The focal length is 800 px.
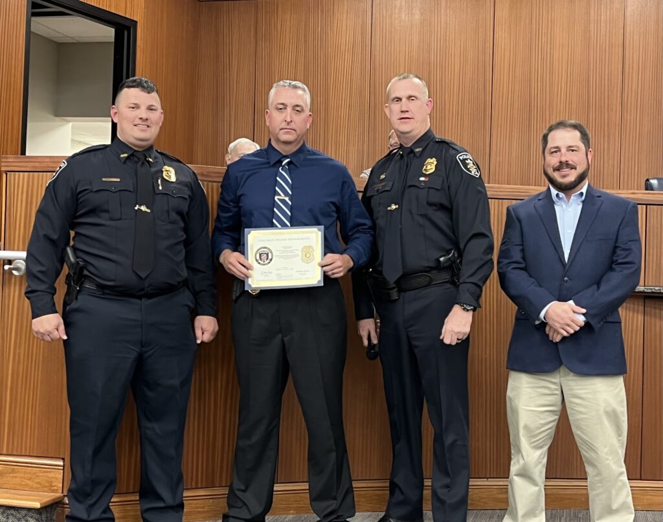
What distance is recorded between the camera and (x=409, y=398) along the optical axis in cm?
296

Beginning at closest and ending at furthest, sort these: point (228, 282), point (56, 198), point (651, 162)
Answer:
point (56, 198) < point (228, 282) < point (651, 162)

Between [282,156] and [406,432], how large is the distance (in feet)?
3.72

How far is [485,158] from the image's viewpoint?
19.9 feet

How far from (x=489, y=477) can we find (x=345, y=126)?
349 centimetres

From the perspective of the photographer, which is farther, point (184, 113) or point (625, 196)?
point (184, 113)

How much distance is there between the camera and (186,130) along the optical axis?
20.9 ft

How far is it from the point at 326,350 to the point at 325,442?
334mm

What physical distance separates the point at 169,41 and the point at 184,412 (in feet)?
13.1

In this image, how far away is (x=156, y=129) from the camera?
2.88 metres

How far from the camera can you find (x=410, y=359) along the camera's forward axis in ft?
9.61

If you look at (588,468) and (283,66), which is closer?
(588,468)

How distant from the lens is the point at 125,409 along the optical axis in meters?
3.01

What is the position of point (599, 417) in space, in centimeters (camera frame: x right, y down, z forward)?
(93, 54, 278)

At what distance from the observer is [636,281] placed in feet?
9.20

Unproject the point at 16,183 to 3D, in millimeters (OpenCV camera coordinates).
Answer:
(-1179, -291, 2994)

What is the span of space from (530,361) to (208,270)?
1.22 meters

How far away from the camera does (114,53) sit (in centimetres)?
579

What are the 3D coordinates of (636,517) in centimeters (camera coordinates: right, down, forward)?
(127, 107, 334)

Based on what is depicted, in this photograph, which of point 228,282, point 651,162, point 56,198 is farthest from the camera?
point 651,162

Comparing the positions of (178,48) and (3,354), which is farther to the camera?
(178,48)

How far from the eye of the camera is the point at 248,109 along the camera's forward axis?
642 centimetres

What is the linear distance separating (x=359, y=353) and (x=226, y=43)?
3.87 meters
